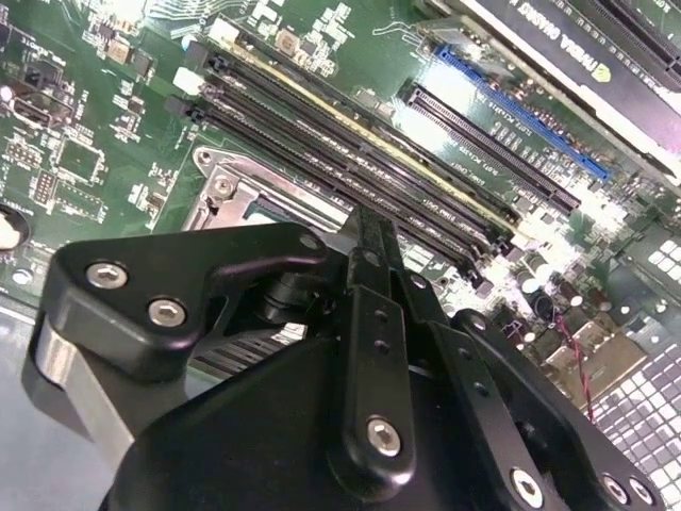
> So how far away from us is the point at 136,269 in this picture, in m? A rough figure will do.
0.08 meters
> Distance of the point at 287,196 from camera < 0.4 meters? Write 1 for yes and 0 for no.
1
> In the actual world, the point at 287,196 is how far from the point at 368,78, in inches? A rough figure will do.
2 inches
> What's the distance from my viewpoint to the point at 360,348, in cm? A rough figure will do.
8 centimeters
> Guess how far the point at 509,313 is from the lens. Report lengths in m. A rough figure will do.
0.22 meters
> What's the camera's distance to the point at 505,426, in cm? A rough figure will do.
8 centimeters
